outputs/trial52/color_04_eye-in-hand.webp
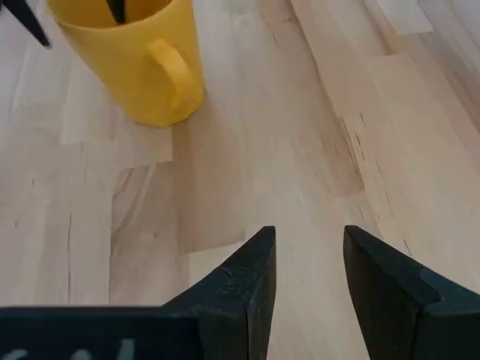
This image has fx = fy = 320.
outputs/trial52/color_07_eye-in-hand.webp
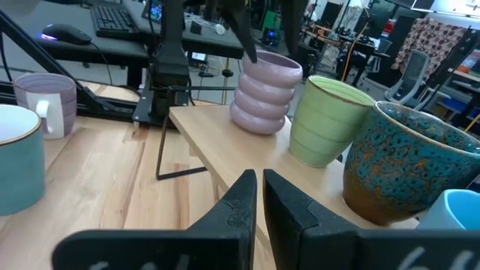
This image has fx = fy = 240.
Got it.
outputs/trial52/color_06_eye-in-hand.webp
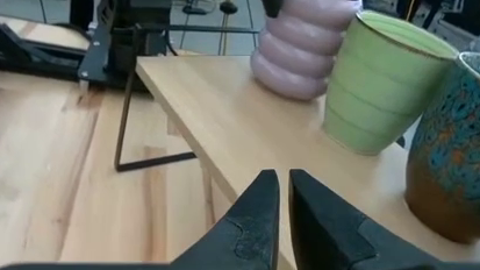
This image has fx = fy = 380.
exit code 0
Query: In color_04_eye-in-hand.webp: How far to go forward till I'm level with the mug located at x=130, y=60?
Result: 12.9 cm.
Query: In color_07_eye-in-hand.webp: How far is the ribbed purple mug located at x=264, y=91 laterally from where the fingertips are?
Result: Right 2.7 cm.
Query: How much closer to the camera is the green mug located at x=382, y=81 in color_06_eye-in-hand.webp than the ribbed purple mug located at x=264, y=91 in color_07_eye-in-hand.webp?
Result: 6.3 cm.
